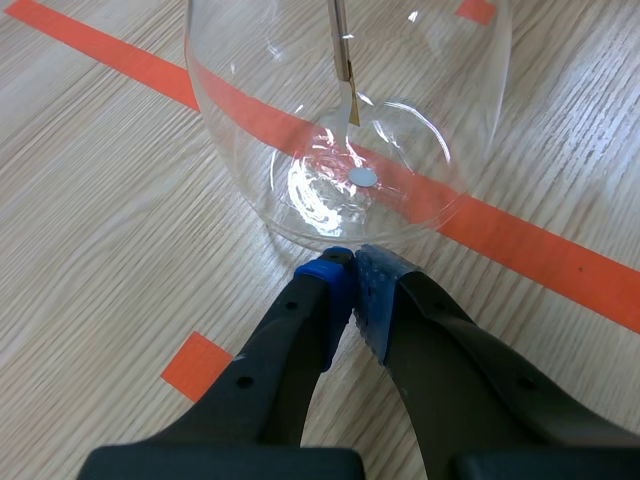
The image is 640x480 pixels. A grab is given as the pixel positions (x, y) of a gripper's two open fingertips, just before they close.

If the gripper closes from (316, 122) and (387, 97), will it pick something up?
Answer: Yes

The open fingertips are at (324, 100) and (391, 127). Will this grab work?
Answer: Yes

